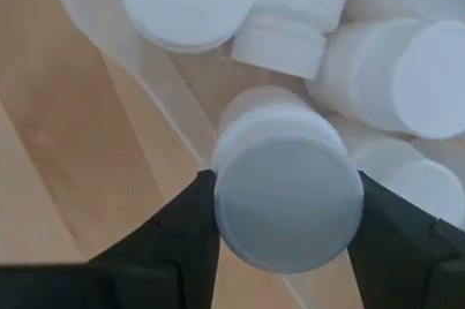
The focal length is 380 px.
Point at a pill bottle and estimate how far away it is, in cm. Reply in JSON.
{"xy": [285, 191], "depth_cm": 9.1}
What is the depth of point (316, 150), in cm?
8.9
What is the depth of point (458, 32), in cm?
11.4
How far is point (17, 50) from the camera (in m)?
0.160
